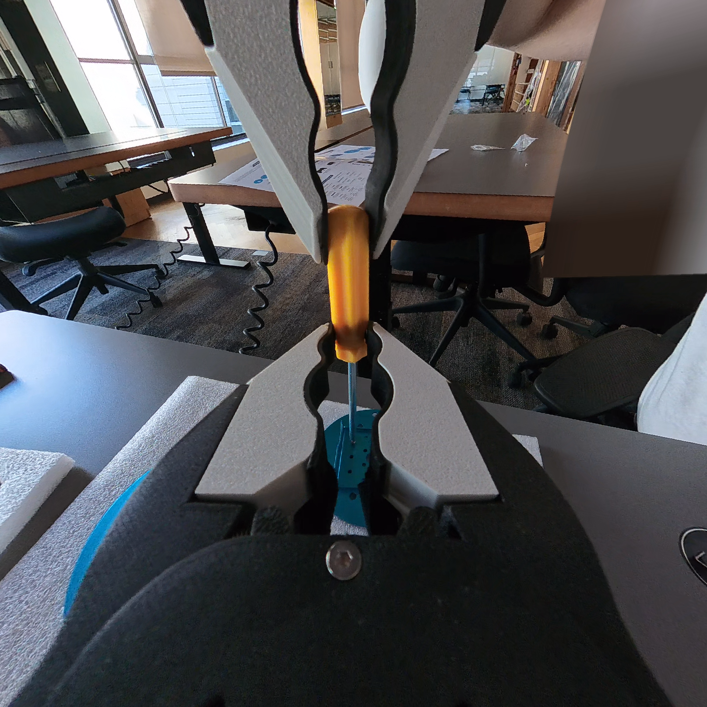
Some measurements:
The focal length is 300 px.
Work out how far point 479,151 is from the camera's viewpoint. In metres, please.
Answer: 0.622m.
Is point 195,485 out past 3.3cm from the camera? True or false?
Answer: True.
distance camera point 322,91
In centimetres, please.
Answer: 478.6cm.
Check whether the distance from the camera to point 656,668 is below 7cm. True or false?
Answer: False.
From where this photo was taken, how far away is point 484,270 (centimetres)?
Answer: 86.9cm.
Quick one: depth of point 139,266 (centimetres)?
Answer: 181.9cm.
